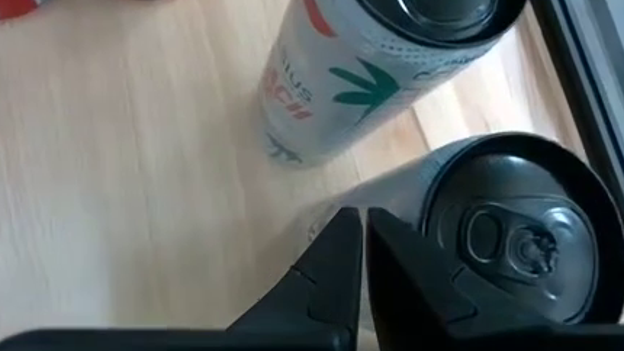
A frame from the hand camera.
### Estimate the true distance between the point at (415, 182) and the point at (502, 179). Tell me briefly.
I'd say 0.8 in.

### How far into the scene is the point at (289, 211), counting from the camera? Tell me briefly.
About 9.9 in from the camera.

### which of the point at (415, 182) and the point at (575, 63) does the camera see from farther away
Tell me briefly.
My answer is the point at (575, 63).

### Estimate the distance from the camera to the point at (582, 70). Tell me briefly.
13.6 in, roughly.

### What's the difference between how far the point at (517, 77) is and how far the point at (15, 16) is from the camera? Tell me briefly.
Approximately 4.9 in.

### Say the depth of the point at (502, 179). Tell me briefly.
The point at (502, 179) sits about 4.2 in away.

